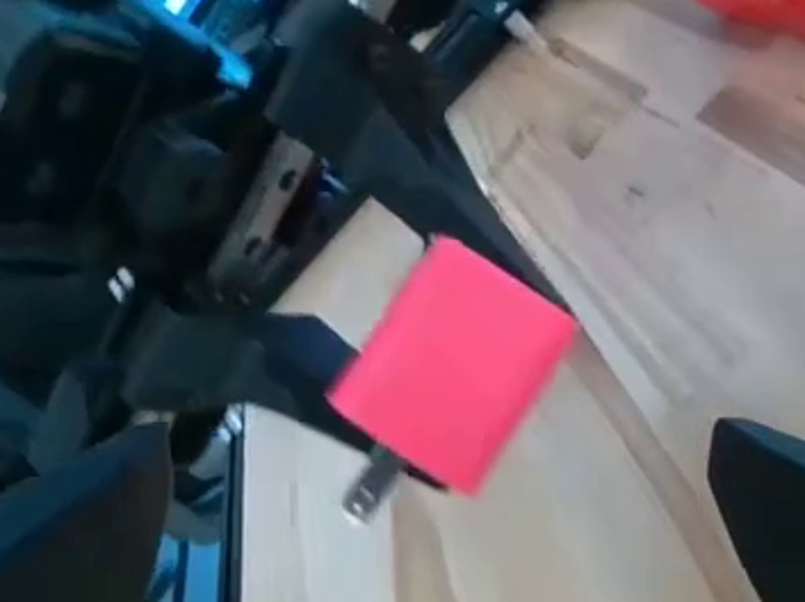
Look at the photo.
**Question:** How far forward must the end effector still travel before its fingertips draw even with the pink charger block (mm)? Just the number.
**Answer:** 27

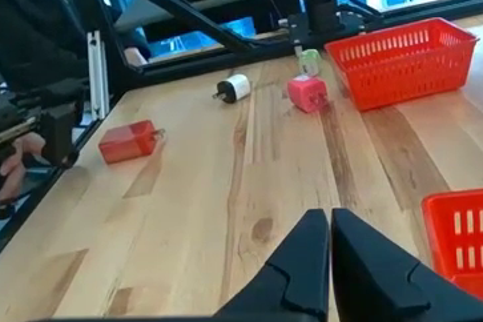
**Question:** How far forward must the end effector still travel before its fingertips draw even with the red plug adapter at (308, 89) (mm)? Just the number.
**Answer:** 403

